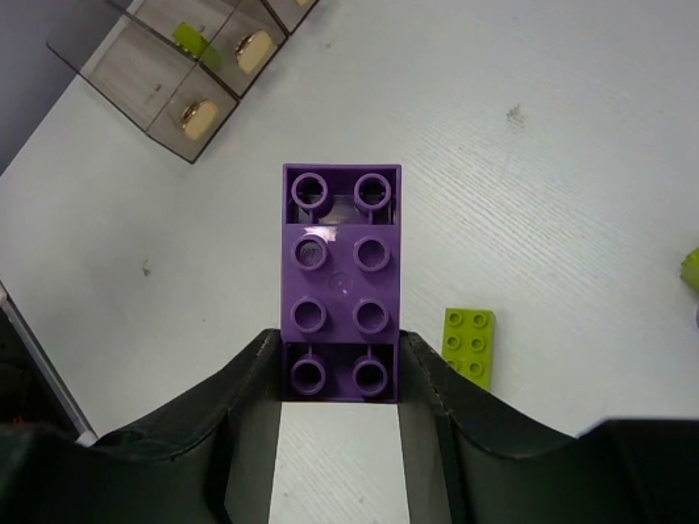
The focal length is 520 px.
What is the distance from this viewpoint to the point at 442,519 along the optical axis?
0.071 m

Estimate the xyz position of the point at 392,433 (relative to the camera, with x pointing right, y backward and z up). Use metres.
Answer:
(0.031, -0.366, -0.122)

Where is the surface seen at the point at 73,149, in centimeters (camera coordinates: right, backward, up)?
(-31.6, -58.4, 12.9)

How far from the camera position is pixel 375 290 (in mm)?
135

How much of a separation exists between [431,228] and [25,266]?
0.453 metres

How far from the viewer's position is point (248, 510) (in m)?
0.092

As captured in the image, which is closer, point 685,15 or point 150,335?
point 685,15

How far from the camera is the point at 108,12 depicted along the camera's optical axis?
0.612m

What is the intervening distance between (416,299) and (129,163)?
0.347 meters

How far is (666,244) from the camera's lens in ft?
1.097

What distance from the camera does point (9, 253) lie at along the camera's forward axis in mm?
579

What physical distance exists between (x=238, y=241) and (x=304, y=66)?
0.176 meters

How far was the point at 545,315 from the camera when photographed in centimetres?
35.0

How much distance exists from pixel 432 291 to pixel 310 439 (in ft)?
0.472

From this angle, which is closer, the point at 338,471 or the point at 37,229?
the point at 338,471

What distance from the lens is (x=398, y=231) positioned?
0.136 meters

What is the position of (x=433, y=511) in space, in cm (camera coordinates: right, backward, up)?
(1.3, -7.9, -3.8)

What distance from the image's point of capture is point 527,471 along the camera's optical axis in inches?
1.65

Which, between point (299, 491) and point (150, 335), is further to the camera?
point (150, 335)

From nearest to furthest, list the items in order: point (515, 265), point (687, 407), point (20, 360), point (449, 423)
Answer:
point (449, 423), point (687, 407), point (515, 265), point (20, 360)

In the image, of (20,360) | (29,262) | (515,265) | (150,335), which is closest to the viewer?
(515,265)

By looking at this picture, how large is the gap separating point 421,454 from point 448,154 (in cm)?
34.3

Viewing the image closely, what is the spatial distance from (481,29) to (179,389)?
39.4 centimetres
